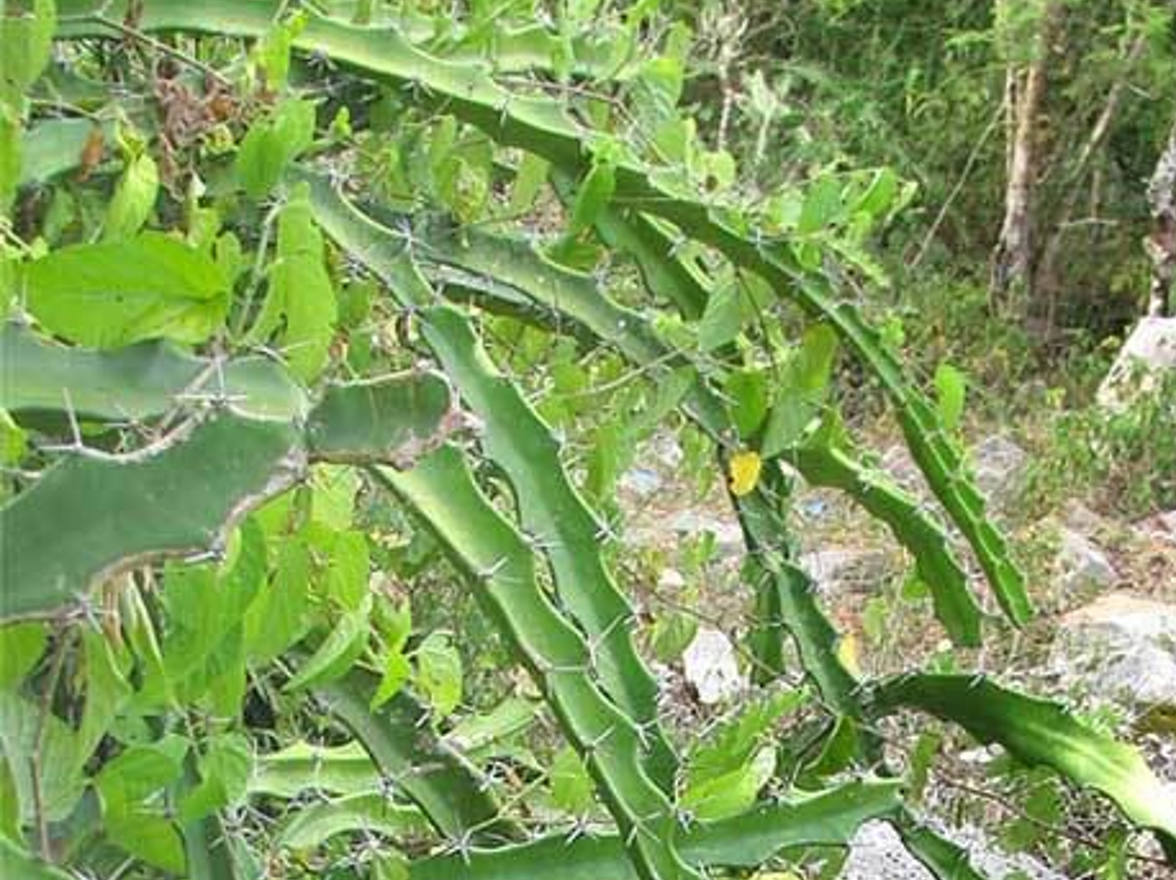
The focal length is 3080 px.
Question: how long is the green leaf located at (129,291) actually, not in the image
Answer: 71 mm

